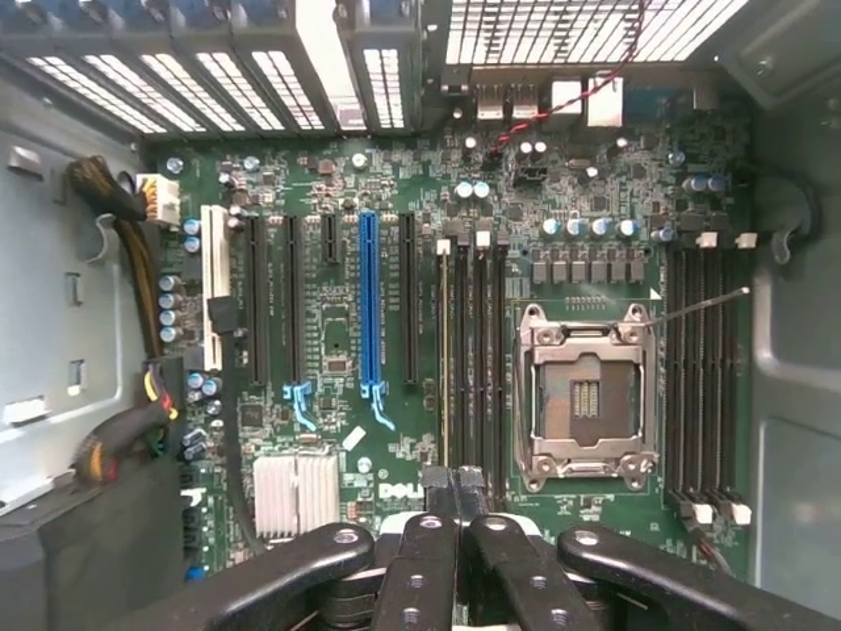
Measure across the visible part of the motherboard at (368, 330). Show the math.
Real size ≈ 32.3 cm
Endpoints: (162, 329), (749, 334)
Size in the image = √((749 - 162)² + (334 - 329)²) = 587 px
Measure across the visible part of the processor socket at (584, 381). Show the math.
Real size ≈ 8.5 cm
Endpoints: (584, 322), (585, 475)
Size in the image = √((585 - 584)² + (475 - 322)²) = 153 px
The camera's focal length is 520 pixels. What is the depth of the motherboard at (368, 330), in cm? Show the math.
Depth = focal length · real size / size in the image = 520 · 32.3 / 587 = 28.6 cm
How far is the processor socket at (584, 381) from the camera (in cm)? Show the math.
Depth = focal length · real size / size in the image = 520 · 8.5 / 153 = 28.9 cm
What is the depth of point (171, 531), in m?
0.255
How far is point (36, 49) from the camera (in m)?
0.180
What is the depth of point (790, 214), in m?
0.258
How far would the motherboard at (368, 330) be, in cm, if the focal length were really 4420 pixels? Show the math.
Depth = focal length · real size / size in the image = 4420 · 32.3 / 587 = 243.2 cm
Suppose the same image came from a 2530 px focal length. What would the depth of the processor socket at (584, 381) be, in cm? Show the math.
Depth = focal length · real size / size in the image = 2530 · 8.5 / 153 = 140.6 cm
